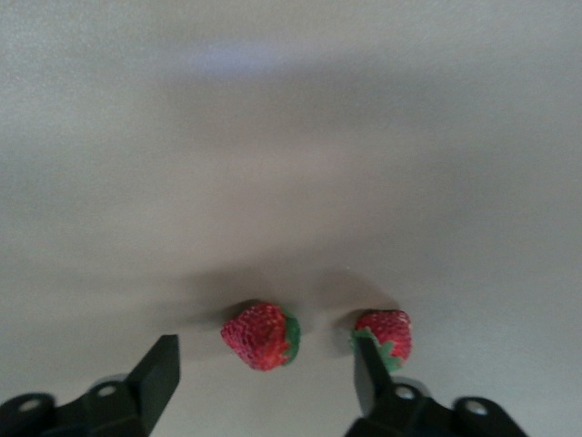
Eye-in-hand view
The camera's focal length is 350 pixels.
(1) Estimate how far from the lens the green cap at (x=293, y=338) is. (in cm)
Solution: Somewhere near 17 cm.
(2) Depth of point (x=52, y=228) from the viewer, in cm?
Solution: About 15 cm from the camera.
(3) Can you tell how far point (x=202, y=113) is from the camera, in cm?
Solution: Looks like 15 cm.
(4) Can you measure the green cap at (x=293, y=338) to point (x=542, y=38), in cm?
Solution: Roughly 18 cm.
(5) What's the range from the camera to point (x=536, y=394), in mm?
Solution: That's 254 mm.
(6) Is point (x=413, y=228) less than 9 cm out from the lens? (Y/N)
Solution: N
